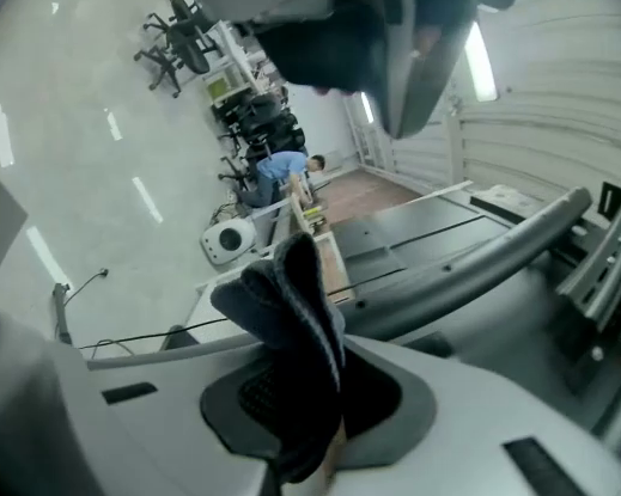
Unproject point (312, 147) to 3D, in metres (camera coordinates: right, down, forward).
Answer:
(0.043, -2.800, 4.648)

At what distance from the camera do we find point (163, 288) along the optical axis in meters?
0.88

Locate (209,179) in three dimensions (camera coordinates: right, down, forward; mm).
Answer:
(-1124, -756, 1814)

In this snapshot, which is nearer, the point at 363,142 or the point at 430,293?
the point at 430,293

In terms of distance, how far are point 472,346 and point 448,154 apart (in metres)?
2.51

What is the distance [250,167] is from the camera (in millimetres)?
2142

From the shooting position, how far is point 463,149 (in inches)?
62.85

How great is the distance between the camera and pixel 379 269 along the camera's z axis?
33.2 cm

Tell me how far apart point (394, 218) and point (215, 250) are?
130.6 centimetres

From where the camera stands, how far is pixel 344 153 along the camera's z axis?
4.68 metres

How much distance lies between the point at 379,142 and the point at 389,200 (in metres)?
1.72

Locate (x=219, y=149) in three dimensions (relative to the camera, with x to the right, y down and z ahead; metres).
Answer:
(-1.313, -1.398, 2.269)

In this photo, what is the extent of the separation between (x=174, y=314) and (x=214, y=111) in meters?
3.17

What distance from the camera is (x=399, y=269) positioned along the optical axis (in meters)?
0.32

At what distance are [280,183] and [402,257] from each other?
2074 millimetres

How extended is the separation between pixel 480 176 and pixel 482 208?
2122 mm

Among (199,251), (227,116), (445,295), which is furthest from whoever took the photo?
(227,116)

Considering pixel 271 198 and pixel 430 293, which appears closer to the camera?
pixel 430 293

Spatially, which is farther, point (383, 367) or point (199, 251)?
point (199, 251)

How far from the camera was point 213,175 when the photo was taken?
1914mm

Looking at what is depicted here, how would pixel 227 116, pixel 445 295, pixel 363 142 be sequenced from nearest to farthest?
pixel 445 295 < pixel 227 116 < pixel 363 142

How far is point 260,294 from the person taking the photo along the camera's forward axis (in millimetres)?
79

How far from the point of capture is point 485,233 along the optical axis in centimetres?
31.9
